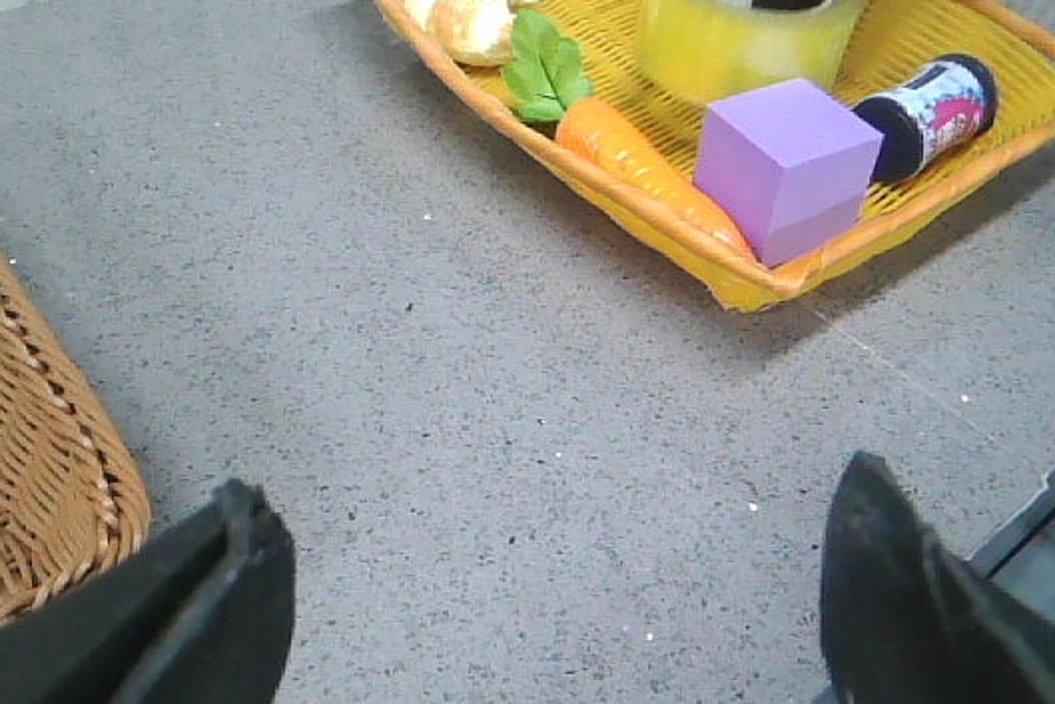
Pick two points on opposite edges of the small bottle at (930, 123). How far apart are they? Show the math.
True size: about 3.9 cm
Edges: (908, 83), (945, 149)
Apparent size = sqrt((945 - 908)^2 + (149 - 83)^2) = 76 px
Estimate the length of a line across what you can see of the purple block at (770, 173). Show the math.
True size: about 7.3 cm
Edges: (727, 211), (847, 108)
Apparent size = sqrt((847 - 727)^2 + (211 - 108)^2) = 158 px
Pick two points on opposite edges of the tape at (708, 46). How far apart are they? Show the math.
True size: about 10.4 cm
Edges: (643, 6), (844, 49)
Apparent size = sqrt((844 - 643)^2 + (49 - 6)^2) = 206 px
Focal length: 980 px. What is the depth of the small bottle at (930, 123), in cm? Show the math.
Distance from the camera = focal length * true size / apparent size = 980 * 3.9 / 76 = 50.3 cm
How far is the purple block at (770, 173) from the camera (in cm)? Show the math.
Distance from the camera = focal length * true size / apparent size = 980 * 7.3 / 158 = 45.3 cm
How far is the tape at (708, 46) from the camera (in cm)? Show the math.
Distance from the camera = focal length * true size / apparent size = 980 * 10.4 / 206 = 49.5 cm
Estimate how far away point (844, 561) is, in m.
0.106
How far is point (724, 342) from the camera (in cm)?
45.0
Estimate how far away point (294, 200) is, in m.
0.509
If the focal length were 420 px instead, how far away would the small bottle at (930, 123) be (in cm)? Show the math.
Distance from the camera = focal length * true size / apparent size = 420 * 3.9 / 76 = 21.6 cm
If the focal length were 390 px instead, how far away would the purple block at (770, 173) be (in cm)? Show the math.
Distance from the camera = focal length * true size / apparent size = 390 * 7.3 / 158 = 18.0 cm
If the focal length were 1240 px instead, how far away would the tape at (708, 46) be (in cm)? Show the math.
Distance from the camera = focal length * true size / apparent size = 1240 * 10.4 / 206 = 62.6 cm
